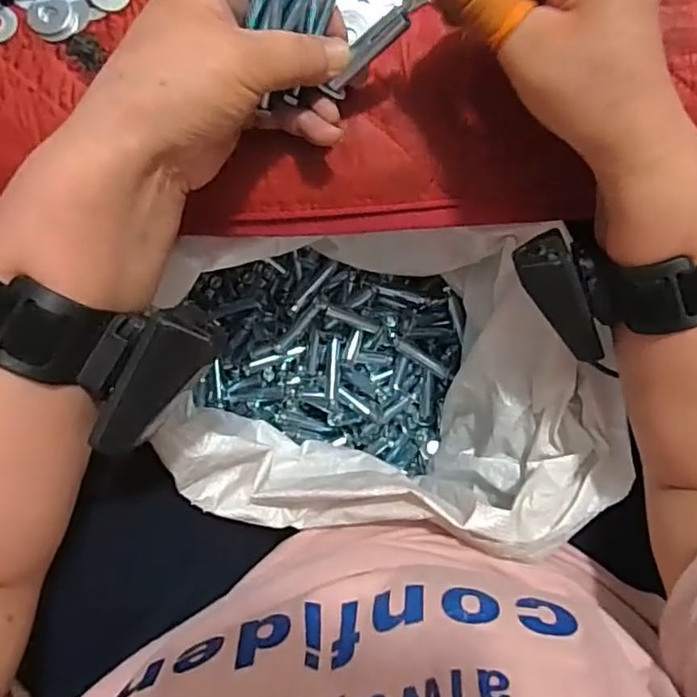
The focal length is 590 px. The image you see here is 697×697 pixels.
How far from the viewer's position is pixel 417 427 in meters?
0.524

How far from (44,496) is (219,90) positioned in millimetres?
188

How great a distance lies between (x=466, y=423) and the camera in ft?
1.528

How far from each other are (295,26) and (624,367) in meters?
0.234

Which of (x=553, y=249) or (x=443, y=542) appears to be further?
(x=443, y=542)

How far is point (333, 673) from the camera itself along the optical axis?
253 mm

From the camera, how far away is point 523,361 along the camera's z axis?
15.30 inches

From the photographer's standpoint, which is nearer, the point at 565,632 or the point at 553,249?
the point at 565,632

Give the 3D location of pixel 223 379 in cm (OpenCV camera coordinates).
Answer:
(-10.7, 2.4, 53.7)

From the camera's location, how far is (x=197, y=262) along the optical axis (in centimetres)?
36.7

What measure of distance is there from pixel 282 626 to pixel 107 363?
135mm

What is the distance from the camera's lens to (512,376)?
0.398 m

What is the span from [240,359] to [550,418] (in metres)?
0.282

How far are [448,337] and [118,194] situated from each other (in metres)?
0.334

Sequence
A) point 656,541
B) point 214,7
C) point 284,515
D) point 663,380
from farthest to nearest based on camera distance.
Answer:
point 284,515 > point 656,541 > point 663,380 > point 214,7

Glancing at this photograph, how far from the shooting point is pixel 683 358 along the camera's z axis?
26.4cm

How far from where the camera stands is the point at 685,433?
0.921 feet

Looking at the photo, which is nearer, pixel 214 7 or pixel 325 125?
pixel 214 7

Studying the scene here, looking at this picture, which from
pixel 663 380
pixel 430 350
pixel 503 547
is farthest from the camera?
pixel 430 350

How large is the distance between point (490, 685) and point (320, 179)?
24.1cm

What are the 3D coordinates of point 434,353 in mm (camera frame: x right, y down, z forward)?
(78, 2, 521)

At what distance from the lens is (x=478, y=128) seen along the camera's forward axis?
299mm

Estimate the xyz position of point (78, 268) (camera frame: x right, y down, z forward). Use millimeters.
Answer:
(-107, -34, 247)
